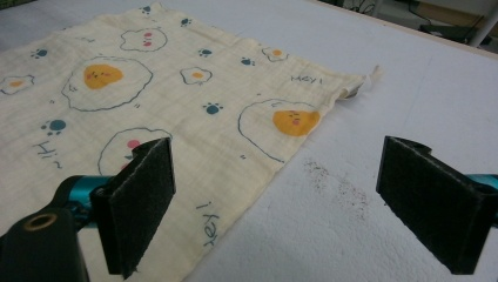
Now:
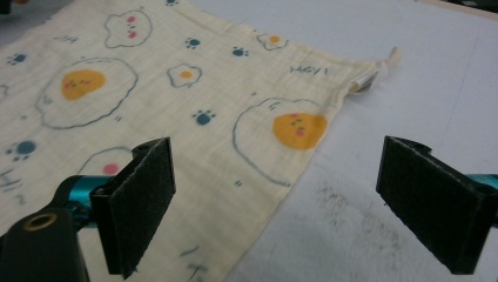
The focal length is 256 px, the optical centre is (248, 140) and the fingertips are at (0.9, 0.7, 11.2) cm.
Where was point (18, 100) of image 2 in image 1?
[45, 87]
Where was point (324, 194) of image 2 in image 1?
[310, 166]
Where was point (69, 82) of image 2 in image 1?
[91, 73]
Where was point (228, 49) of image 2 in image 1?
[237, 59]
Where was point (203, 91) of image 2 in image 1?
[213, 88]
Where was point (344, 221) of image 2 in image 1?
[325, 186]
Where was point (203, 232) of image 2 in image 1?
[215, 191]
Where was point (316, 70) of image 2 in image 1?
[313, 80]
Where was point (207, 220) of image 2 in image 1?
[217, 183]
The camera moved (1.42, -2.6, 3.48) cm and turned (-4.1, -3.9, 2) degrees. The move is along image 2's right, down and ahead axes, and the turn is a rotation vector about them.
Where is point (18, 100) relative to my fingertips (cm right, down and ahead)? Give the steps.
Match in image 1: (45, 87)
Lens distortion: small
With the camera's turn undone = (45, 87) rotated by (4.1, 3.9, -2) degrees = (67, 77)
Parallax in x = 67 - 18 = 49 px
Pixels from centre = 67 - 248 = -181 px
Depth = (focal length × move right - pixels from centre × move ahead) / parallax = (256 × 1.42 - (-181) × 3.48) / 49 = (363.52 - (-629.88)) / 49 = 993.4 / 49 = 20.3 cm
Right of the camera ≈ -18.5 cm
Down from the camera ≈ -3.2 cm
Offset = (right, down, depth) - fingertips = (-18.5, -3.2, 20.3) - (0.9, 0.7, 11.2) = (-19.4, -3.9, 9.1) cm
Is that point where the fingertips would close? no
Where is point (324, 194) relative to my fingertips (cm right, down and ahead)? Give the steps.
Match in image 1: (310, 166)
Lens distortion: small
With the camera's turn undone = (310, 166) rotated by (4.1, 3.9, -2) degrees = (329, 145)
Parallax in y = 145 - 194 = -49 px
Pixels from centre = 145 - 140 = 5 px
Depth = (focal length × move down - pixels from centre × move ahead) / parallax = (256 × (-2.6) - 5 × 3.48) / (-49) = (-665.6 - 17.4) / (-49) = -683 / (-49) = 13.9 cm
Right of the camera = (x - centre x) × depth / focal length = (324 - 248) × 13.9 / 256 = 4.1 cm
Down from the camera = (y - centre y) × depth / focal length = (194 - 140) × 13.9 / 256 = 2.9 cm
Offset = (right, down, depth) - fingertips = (4.1, 2.9, 13.9) - (0.9, 0.7, 11.2) = (3.2, 2.2, 2.7) cm
Is that point where the fingertips would close? no
